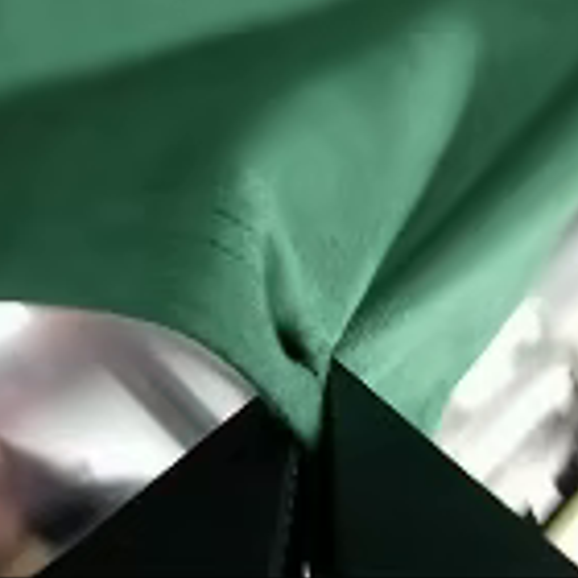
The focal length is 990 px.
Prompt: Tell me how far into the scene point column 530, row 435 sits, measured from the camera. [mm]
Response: 734 millimeters

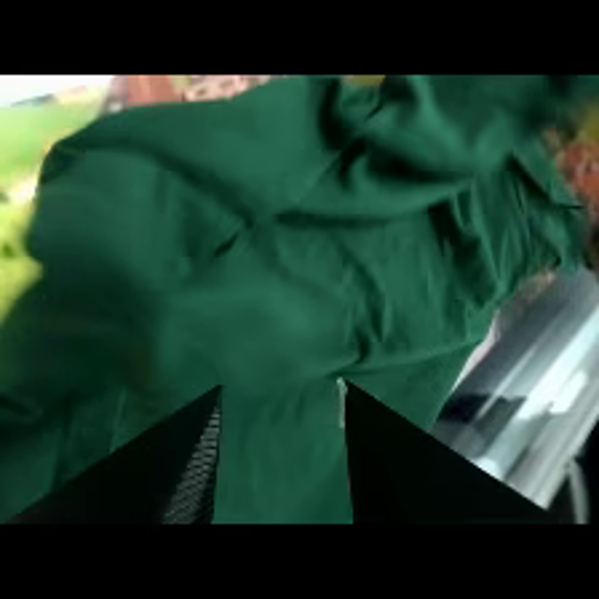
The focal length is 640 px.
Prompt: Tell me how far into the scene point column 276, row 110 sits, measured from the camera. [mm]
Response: 379 millimeters

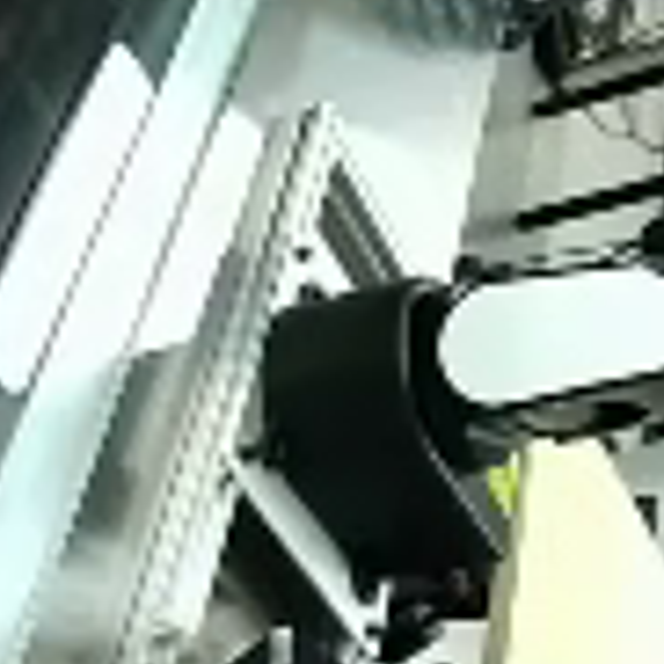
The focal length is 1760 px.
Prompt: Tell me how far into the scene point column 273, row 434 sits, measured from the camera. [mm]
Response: 767 millimeters

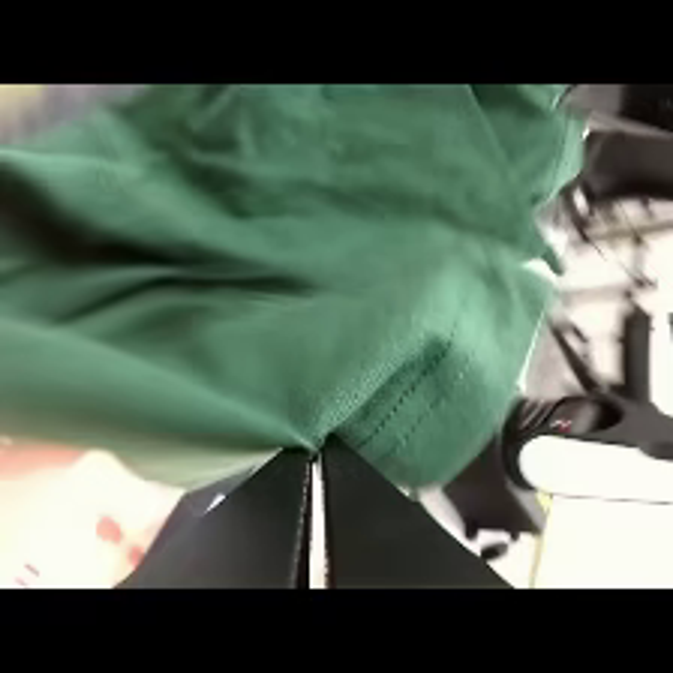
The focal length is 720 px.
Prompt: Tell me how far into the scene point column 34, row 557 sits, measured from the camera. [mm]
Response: 371 millimeters

